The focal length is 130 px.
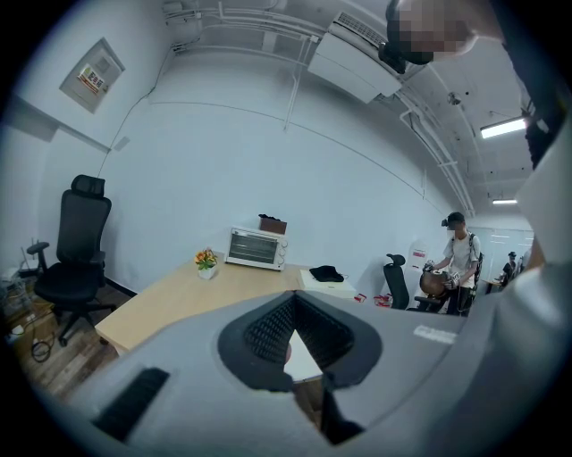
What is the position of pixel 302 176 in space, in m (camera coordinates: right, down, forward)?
(0.120, -0.470, 1.217)

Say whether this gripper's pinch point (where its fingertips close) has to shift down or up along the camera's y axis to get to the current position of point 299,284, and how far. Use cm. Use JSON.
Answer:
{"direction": "down", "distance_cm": 29.6}

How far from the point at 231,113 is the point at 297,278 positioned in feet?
5.183

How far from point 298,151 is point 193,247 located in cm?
129.6

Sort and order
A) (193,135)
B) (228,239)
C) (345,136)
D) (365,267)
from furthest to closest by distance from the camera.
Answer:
(365,267) → (345,136) → (193,135) → (228,239)

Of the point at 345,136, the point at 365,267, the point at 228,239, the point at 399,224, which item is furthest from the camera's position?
the point at 399,224

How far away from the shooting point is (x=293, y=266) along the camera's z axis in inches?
46.38

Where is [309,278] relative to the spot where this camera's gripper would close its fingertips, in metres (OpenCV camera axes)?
(0.109, 0.250, 0.645)

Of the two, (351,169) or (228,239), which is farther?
(351,169)

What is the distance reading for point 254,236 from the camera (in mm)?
884

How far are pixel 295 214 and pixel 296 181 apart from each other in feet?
1.006

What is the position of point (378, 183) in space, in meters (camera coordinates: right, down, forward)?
(1.098, -0.532, 1.456)

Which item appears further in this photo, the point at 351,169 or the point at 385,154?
the point at 385,154

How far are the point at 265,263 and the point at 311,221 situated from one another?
0.593m

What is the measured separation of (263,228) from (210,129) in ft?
3.456

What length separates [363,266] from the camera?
4.768 ft

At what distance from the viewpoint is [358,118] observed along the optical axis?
4.468 ft

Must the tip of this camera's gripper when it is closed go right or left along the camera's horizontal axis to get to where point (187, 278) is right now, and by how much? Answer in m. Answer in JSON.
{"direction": "left", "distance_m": 0.490}

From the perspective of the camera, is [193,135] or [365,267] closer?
[193,135]

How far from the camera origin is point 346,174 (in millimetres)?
1332

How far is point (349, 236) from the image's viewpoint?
1.374m

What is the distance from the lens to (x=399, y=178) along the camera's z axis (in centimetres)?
156.4

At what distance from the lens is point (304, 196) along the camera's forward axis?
1230 millimetres

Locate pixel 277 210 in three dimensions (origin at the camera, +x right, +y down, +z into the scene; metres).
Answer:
(-0.107, -0.142, 1.177)

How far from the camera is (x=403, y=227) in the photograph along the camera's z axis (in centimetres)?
162.3

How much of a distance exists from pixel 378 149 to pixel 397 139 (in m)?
0.625

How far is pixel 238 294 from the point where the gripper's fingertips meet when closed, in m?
0.548
